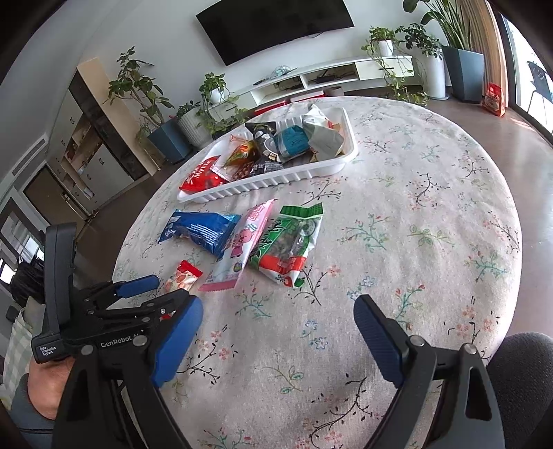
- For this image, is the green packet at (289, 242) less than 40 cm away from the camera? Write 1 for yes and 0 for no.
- 1
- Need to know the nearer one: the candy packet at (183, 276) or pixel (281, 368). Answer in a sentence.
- Looking at the candy packet at (183, 276) and pixel (281, 368), what sits nearer the lens is pixel (281, 368).
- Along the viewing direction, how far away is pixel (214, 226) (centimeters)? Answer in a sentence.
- Relative to the camera, pixel (214, 226) sits at a depth of 23.7 cm.
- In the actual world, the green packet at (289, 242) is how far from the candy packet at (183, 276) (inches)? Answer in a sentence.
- The direct distance between the green packet at (289, 242) and the candy packet at (183, 276) works out to 4.8 in.
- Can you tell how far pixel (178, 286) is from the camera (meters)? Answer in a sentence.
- Pixel (178, 286) sits 0.205 m from the camera.
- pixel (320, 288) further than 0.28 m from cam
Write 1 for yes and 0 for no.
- 0
